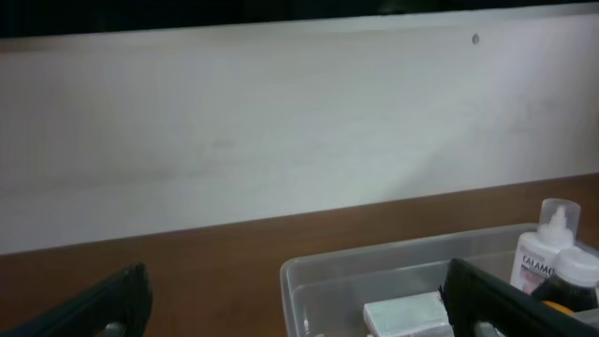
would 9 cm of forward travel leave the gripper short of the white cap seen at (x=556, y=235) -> yep
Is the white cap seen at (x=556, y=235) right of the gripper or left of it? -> Right, judging by the image.
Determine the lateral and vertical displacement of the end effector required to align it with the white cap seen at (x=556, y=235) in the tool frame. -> You'd move 26.5 cm to the right and 12.6 cm down.
